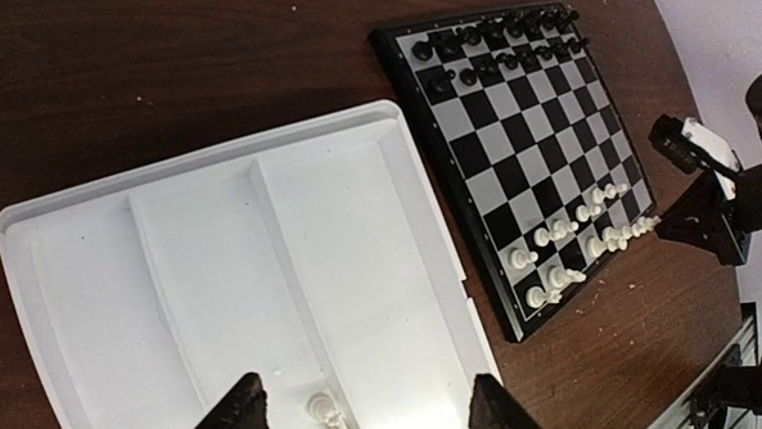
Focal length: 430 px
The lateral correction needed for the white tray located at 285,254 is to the left.
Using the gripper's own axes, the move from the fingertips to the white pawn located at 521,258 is 12.2 cm right, 11.2 cm down and 20.8 cm forward.
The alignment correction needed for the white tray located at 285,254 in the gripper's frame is 5.3 cm left and 7.1 cm down.
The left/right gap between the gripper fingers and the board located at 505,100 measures 12.3 cm right.
